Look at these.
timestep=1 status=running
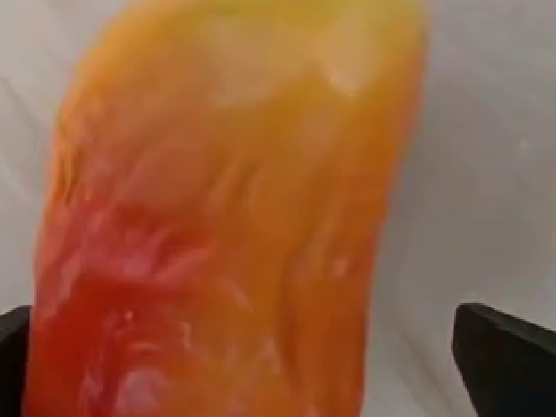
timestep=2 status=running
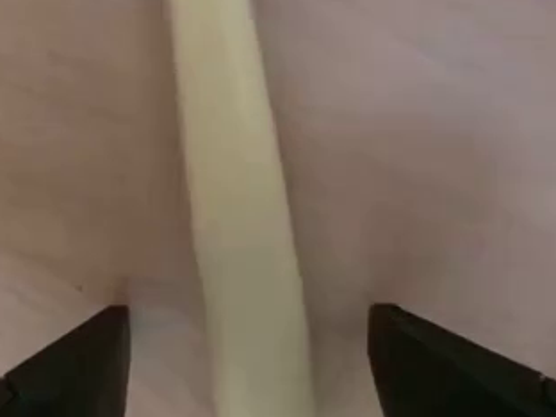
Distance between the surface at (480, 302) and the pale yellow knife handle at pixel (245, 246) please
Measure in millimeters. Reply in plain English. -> It comes to 56 millimetres.
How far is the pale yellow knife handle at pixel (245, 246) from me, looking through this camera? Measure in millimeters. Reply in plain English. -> It's roughly 103 millimetres from the lens.
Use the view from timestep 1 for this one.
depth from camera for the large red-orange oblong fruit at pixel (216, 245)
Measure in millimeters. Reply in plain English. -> Maybe 73 millimetres.
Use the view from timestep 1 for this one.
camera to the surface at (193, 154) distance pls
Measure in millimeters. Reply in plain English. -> Roughly 72 millimetres.
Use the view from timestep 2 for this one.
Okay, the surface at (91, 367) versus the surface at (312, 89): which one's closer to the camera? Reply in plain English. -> The nearer one is the surface at (91, 367).
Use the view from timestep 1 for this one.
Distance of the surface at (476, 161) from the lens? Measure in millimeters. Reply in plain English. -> The depth is 117 millimetres.
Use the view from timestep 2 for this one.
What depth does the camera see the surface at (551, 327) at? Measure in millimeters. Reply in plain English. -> About 133 millimetres from the camera.
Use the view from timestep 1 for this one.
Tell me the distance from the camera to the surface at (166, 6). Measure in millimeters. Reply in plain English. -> Roughly 73 millimetres.
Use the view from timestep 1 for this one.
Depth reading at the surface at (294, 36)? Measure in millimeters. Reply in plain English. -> I'd say 70 millimetres.
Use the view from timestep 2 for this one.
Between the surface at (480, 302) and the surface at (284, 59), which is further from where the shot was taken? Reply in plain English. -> I'd go with the surface at (480, 302).
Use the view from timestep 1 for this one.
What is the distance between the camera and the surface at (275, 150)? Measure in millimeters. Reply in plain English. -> Depth: 72 millimetres.
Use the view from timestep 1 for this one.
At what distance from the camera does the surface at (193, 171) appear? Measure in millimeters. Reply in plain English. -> Roughly 72 millimetres from the viewpoint.
